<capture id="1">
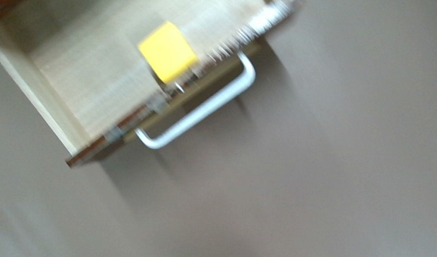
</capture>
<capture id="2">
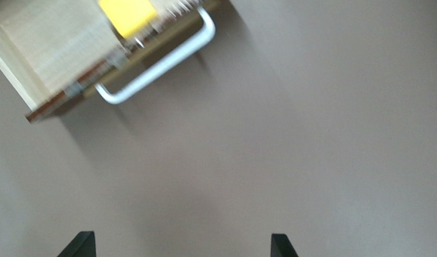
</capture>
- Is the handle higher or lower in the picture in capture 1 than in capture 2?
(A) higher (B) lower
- B
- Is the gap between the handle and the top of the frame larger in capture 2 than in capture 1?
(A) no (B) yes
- A
